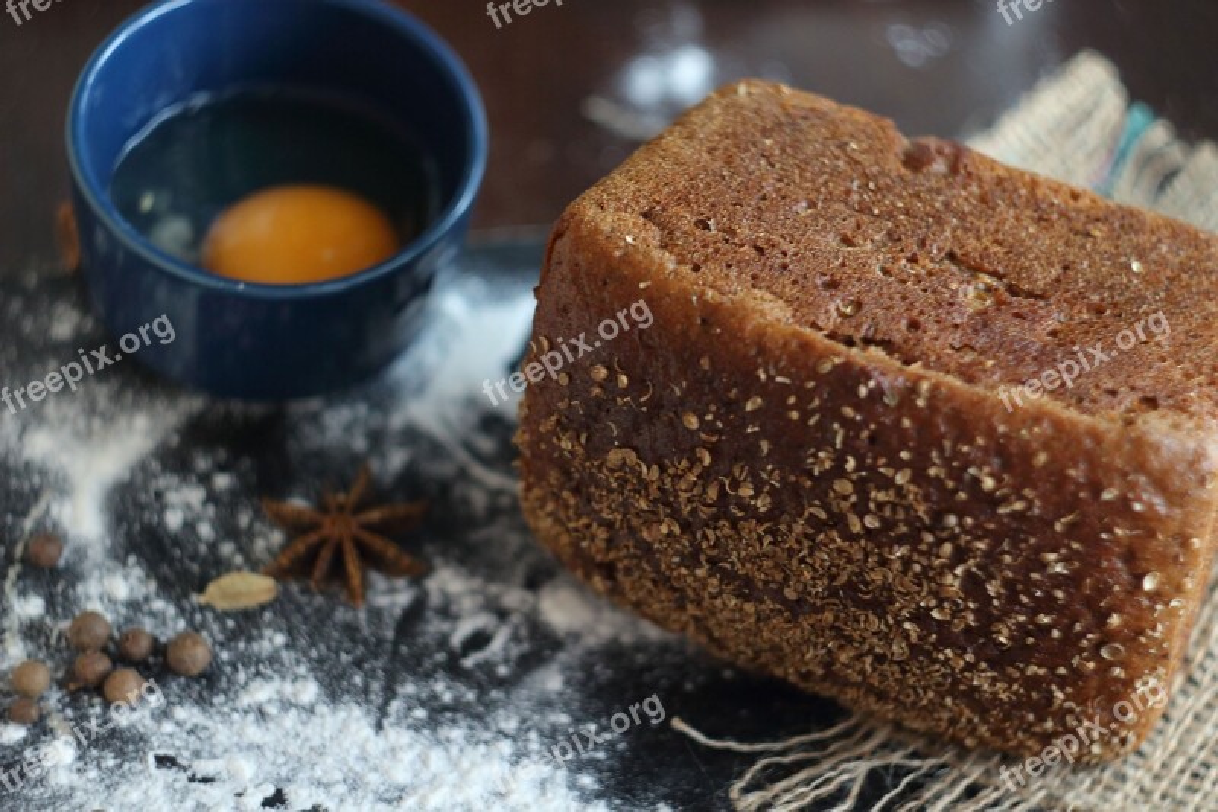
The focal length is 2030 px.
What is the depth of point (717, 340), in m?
0.328
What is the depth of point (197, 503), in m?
0.390
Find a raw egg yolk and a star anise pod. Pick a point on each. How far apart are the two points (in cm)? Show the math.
Raw egg yolk: pixel (299, 236), depth ≈ 39.8 cm
Star anise pod: pixel (343, 537), depth ≈ 38.4 cm
Offset across the image ≈ 5.9 cm
Depth offset = 39.8 - 38.4 = 1.4 cm
Total distance = √(offset across the image² + depth offset²) = √(5.9² + 1.4²) = 6.1 cm
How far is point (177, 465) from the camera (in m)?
0.395
